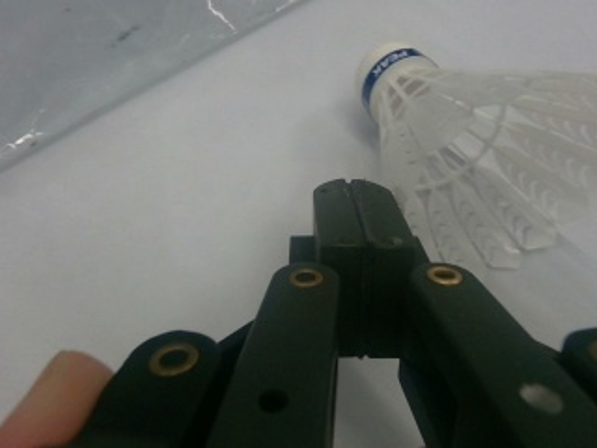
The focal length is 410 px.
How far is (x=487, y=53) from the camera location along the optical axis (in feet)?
0.527

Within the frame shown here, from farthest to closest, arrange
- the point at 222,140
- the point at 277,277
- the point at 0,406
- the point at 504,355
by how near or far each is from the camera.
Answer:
the point at 222,140 > the point at 0,406 > the point at 277,277 > the point at 504,355

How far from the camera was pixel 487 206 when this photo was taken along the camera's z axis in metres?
0.121

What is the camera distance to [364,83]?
12.5cm

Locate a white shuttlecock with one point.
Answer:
[495,140]

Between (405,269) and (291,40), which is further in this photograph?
(291,40)

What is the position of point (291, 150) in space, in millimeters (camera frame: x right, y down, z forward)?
(-2, -26, 144)

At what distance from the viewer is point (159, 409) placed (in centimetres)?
5.2

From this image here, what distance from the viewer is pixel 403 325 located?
3.13 inches

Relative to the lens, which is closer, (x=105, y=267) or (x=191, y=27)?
(x=105, y=267)

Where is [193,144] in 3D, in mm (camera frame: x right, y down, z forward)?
(-38, -29, 148)

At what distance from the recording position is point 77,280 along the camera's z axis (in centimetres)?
12.6

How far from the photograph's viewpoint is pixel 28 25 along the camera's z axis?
0.189 metres

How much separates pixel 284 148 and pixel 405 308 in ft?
0.276

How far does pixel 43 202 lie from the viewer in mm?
141

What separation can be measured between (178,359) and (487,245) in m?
0.089

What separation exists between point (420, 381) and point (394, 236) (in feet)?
0.093

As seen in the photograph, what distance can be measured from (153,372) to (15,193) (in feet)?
0.390
